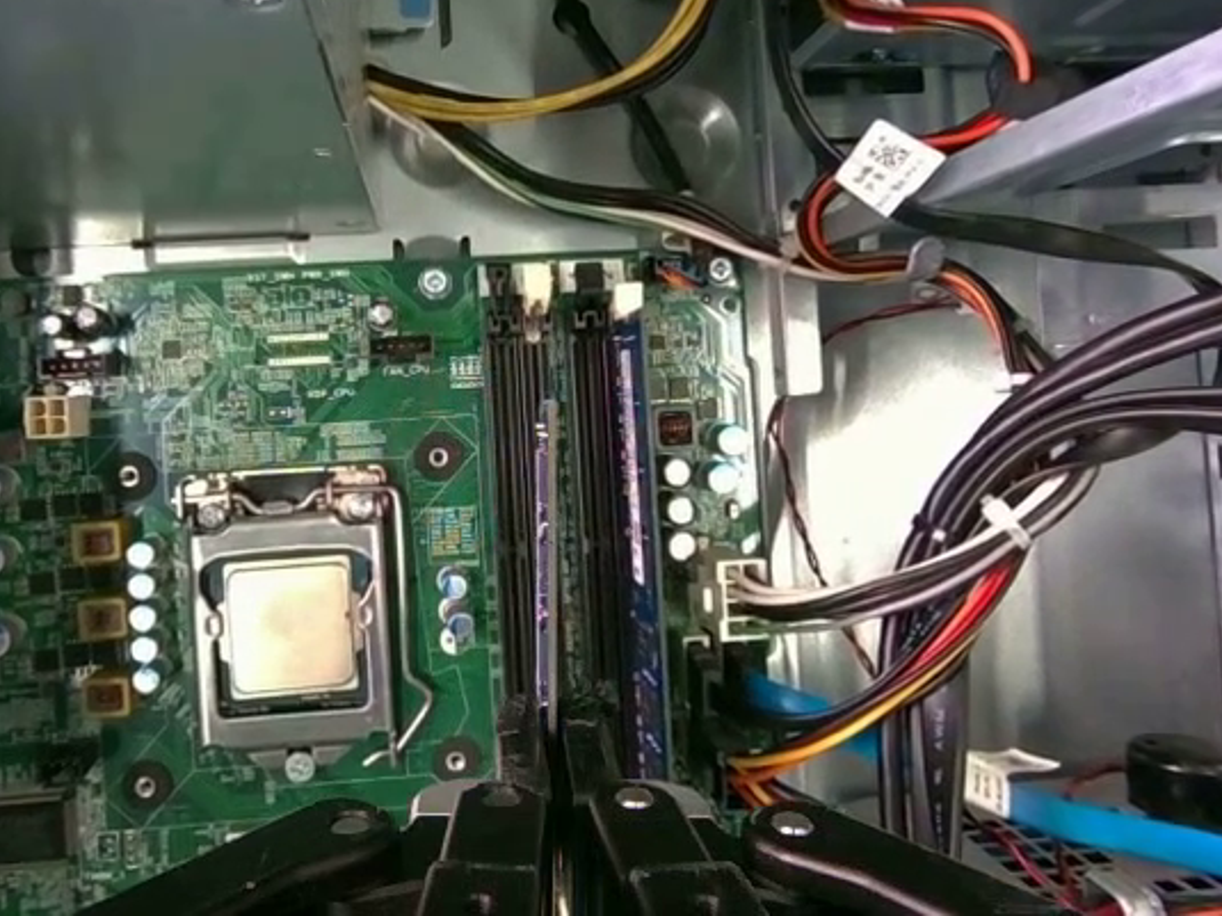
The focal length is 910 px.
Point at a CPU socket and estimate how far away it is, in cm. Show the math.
Location: (293, 617)
Endpoints: (285, 470), (299, 749)
Span in pixels = sqrt((299 - 285)**2 + (749 - 470)**2) = 279 px
Physical span ~ 6.7 cm
Depth = focal length * physical span / span in pixels = 910 * 6.7 / 279 = 21.9 cm
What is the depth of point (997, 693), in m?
0.25
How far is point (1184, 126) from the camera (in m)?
0.13
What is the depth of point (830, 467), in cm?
24.7
